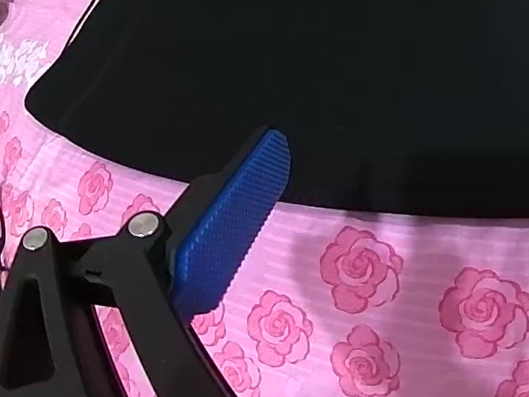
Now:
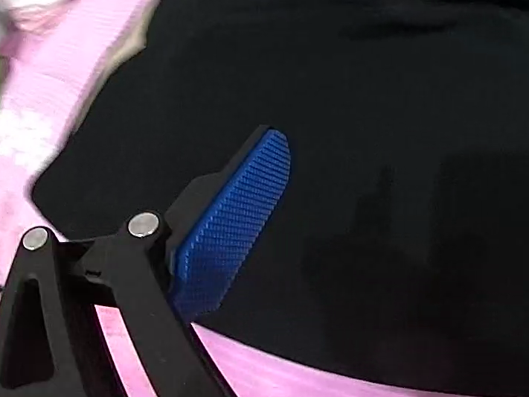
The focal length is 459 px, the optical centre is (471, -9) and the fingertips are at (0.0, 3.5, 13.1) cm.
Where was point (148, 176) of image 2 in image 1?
[136, 74]
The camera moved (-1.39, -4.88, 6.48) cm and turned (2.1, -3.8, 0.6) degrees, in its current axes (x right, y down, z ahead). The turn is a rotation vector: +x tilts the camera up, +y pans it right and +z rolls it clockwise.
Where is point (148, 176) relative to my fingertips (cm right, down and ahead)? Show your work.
Match in image 1: (136, 74)
Lens distortion: too large to triangulate
Depth by eye ≈ 21.1 cm
Right of the camera ≈ -19.7 cm
Down from the camera ≈ 11.3 cm
Offset = (right, down, depth) - fingertips = (-19.7, 11.3, 21.1) - (0.0, 3.5, 13.1) = (-19.7, 7.8, 8.0) cm
Is that point where the fingertips would close? no
